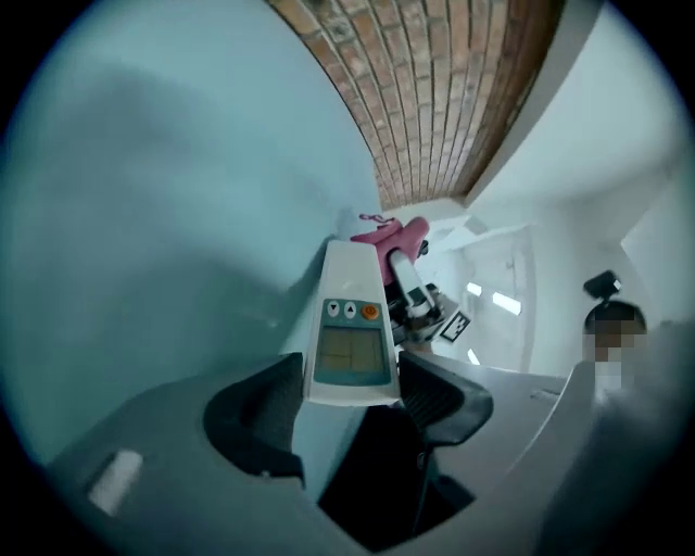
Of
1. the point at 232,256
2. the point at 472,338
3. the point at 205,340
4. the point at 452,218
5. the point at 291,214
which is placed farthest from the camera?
the point at 472,338

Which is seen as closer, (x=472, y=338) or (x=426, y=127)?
(x=426, y=127)

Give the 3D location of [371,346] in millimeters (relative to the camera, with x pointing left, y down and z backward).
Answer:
(-12, 44, -91)

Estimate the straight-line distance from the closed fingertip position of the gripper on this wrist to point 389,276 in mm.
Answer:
119

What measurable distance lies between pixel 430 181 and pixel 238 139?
1212mm

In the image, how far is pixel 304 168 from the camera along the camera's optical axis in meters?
0.172

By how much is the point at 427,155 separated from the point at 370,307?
0.946m

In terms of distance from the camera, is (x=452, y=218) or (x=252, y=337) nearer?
(x=252, y=337)

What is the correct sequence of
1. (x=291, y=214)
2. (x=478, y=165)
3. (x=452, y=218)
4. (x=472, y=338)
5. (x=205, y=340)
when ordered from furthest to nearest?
1. (x=472, y=338)
2. (x=452, y=218)
3. (x=478, y=165)
4. (x=291, y=214)
5. (x=205, y=340)

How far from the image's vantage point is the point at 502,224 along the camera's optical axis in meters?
1.140

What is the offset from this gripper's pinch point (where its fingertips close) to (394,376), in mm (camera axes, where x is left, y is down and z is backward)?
(-16, 5, 28)

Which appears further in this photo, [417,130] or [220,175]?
[417,130]

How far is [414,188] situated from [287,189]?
1.184 m

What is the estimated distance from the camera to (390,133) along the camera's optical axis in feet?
1.779

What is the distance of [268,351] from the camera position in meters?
0.103

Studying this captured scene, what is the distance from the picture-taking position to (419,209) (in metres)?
1.359

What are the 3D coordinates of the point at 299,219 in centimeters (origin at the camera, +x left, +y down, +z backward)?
(5.2, -5.3, -15.6)

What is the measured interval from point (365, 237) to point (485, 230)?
1673 mm

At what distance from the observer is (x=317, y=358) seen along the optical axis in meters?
0.085

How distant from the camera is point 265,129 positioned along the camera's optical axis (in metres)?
0.114

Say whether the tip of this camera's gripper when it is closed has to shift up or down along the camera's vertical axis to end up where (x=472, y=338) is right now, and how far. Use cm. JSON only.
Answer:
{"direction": "down", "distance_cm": 131.3}

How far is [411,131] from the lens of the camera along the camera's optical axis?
534 mm

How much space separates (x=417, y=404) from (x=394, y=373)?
21 mm

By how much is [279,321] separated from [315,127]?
0.277 metres

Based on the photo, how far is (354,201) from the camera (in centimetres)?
32.9

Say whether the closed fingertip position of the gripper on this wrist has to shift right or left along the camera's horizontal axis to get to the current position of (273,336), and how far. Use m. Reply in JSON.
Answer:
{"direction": "left", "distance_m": 0.065}

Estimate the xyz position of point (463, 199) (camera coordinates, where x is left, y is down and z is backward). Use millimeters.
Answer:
(-985, -651, -1218)
